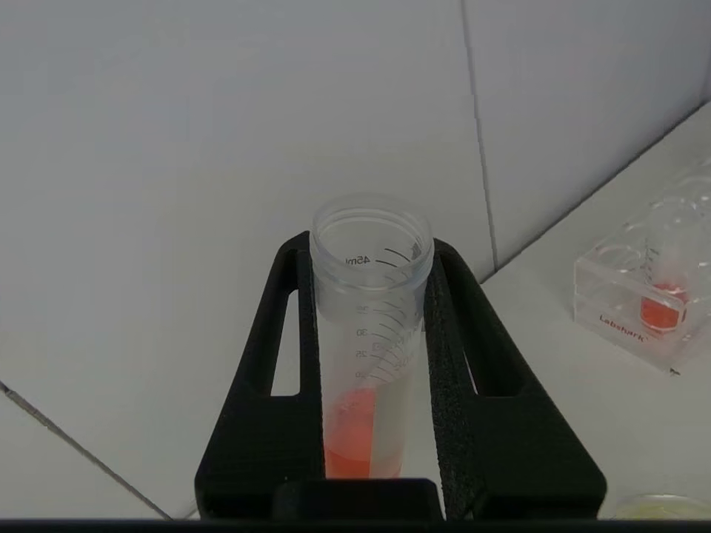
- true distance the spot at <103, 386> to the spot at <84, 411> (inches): 0.8
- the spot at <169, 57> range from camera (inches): 10.1
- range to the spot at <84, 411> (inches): 12.2
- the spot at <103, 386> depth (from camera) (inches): 12.2
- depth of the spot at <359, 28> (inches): 12.4
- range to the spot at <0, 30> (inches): 8.2
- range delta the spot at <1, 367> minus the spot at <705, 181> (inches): -6.7
